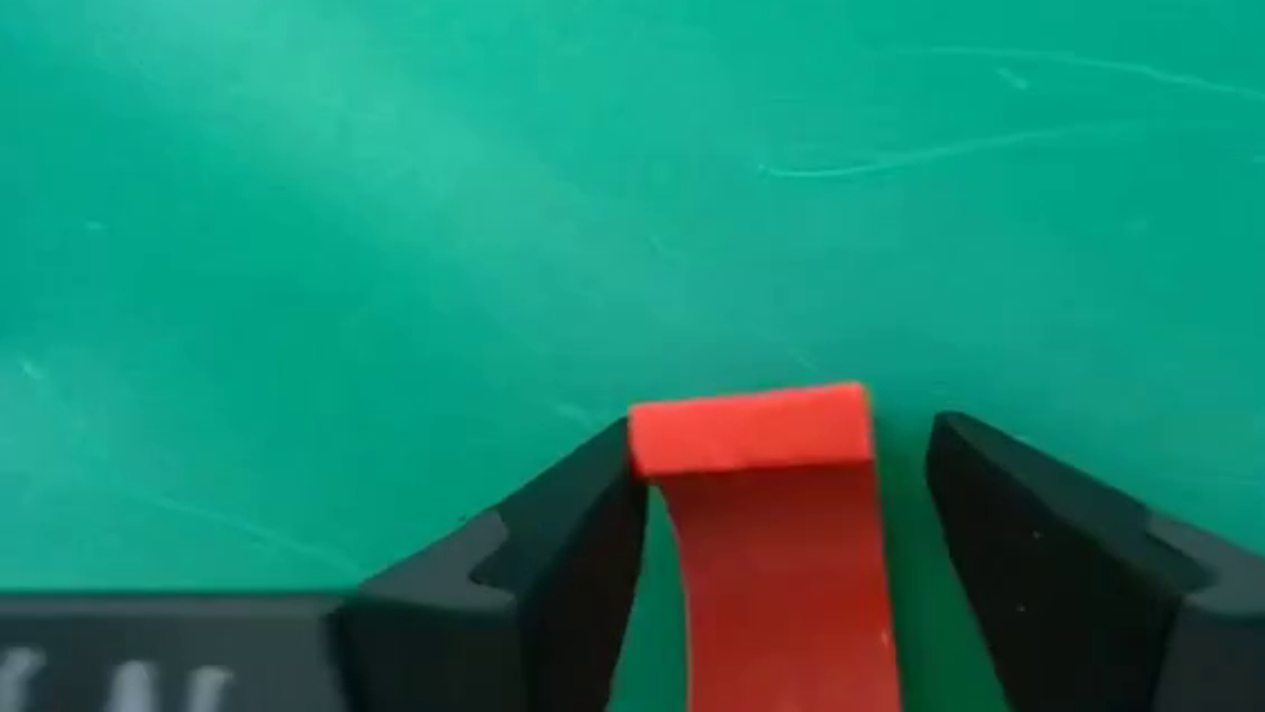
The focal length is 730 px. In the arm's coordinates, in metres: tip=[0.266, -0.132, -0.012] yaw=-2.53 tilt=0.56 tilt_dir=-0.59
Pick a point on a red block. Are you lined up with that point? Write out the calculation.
Red block: at (757, 518)
Going straight down, the gripper lands at: (790, 444)
Offset right in the image: about -0.003 m
Offset up in the image: about -0.010 m
Image right, in the arm's axes = (cos(yaw), sin(yaw)) = (cos(-2.53), sin(-2.53)) = (-0.819, -0.574)
Image up, in the arm's axes = (-sin(yaw), cos(yaw)) = (0.574, -0.819)
Move = offset right * image right + offset up * image up = -0.003 * (-0.819, -0.574) + (-0.010) * (0.574, -0.819) = (-0.003, 0.010) m
Target = tip + move = (0.266, -0.132) + (-0.003, 0.010) = (0.263, -0.122) m
Distance to move = sqrt((-0.003)^2 + 0.010^2) = 0.010 m
Lined up (within 0.02 m)? 0.010 < 0.02, so yes
